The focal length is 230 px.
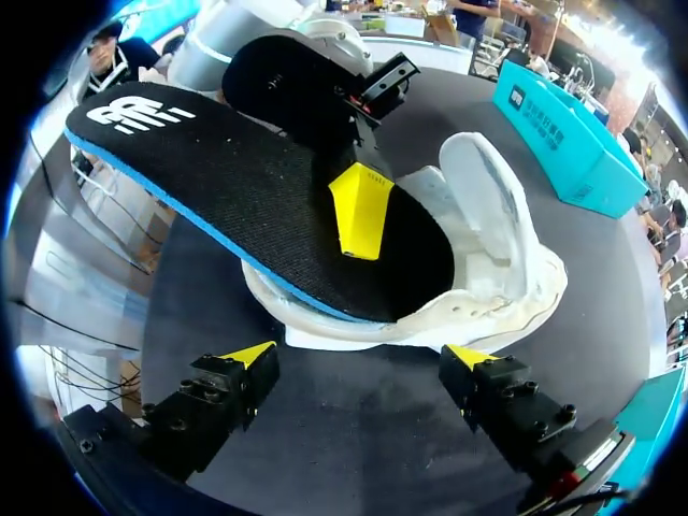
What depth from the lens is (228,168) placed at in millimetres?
65

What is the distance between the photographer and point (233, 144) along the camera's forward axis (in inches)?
2.71

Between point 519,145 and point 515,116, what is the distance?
0.098 meters

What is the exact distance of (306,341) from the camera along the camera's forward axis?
0.597ft

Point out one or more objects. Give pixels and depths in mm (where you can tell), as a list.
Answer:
- insole (238, 177): 68 mm
- shoe (489, 242)

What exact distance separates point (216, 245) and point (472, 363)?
0.928ft

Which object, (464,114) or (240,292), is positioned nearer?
(240,292)

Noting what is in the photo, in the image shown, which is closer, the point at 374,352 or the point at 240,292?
the point at 374,352

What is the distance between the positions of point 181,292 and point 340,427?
0.775 feet

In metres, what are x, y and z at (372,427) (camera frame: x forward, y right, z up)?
(0.163, 0.012, -0.144)

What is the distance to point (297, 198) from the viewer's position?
0.085m

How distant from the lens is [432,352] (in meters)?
0.190

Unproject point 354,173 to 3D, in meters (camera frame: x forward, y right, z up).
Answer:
(0.093, -0.002, 0.040)

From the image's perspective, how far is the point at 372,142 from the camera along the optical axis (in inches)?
4.26

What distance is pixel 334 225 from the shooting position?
3.79 inches

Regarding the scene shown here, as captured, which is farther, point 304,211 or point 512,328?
point 512,328

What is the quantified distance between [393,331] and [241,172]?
0.103 m

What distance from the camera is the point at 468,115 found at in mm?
359
